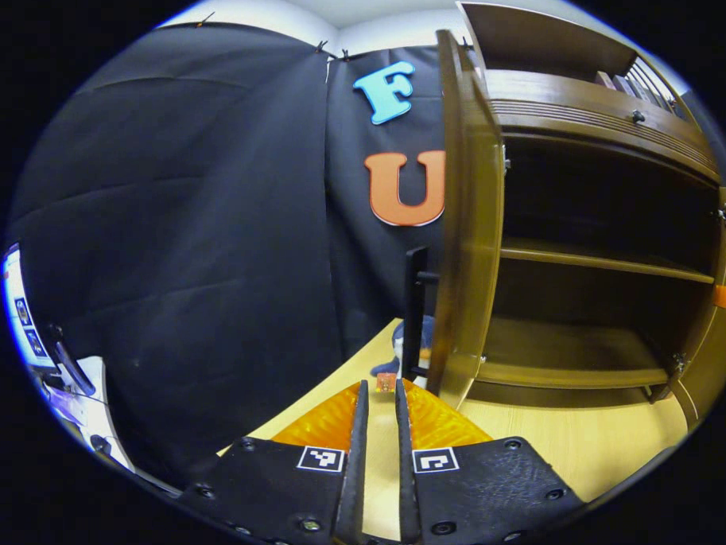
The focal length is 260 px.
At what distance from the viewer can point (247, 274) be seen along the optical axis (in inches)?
26.41

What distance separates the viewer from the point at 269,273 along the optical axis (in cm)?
72.1

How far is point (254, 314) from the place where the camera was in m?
0.704

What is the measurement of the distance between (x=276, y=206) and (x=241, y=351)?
499mm

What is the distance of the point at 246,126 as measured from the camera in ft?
1.808

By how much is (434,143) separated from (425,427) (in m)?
0.843

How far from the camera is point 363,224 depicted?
33.35 inches

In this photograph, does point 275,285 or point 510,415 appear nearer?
point 510,415

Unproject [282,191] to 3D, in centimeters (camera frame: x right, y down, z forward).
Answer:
(-24.3, -27.0, 69.4)

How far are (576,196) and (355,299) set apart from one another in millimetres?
849

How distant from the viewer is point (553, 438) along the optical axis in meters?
0.283

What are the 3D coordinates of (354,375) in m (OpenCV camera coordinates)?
(-0.025, 0.272, 0.547)

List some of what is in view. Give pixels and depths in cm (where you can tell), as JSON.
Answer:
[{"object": "black booth cloth", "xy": [203, 221], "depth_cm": 54.9}, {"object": "light wooden floor", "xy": [584, 444]}]

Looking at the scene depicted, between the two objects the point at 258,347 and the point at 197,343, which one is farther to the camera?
the point at 258,347

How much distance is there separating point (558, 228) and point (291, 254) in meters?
0.765

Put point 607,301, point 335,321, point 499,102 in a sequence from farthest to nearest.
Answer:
1. point 335,321
2. point 607,301
3. point 499,102

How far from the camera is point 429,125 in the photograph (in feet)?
2.248

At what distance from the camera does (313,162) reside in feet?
2.443
